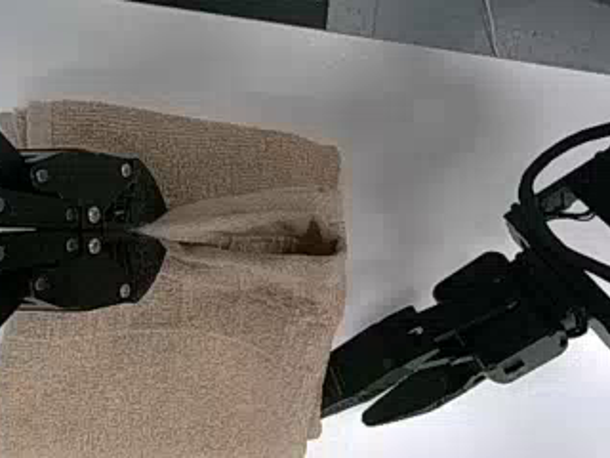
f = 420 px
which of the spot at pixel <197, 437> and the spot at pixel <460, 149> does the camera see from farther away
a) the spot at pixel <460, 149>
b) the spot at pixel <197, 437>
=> a
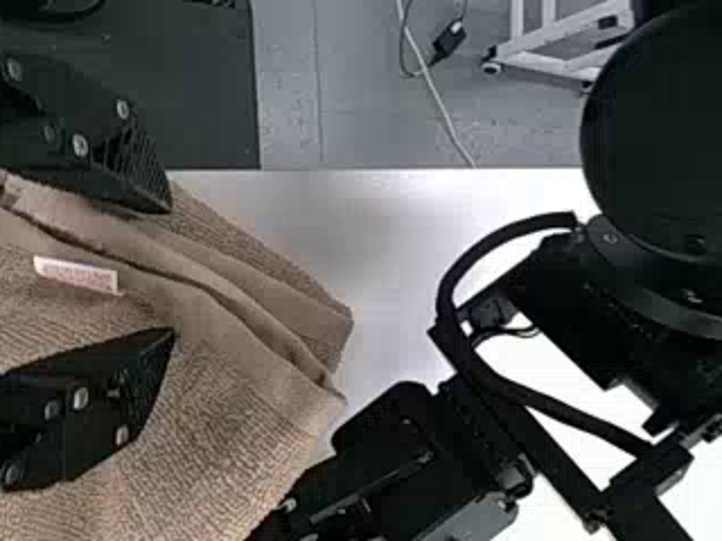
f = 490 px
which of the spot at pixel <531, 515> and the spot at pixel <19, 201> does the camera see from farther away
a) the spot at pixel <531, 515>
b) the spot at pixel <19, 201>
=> a
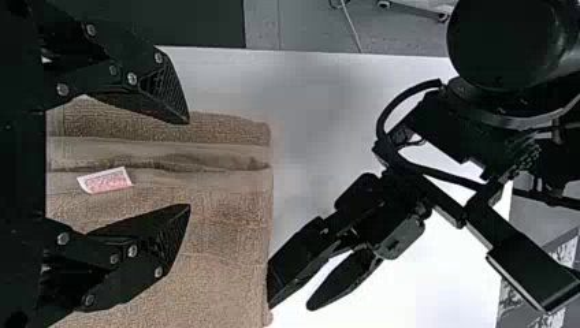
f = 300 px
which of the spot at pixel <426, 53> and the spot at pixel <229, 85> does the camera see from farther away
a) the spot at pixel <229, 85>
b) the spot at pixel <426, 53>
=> b
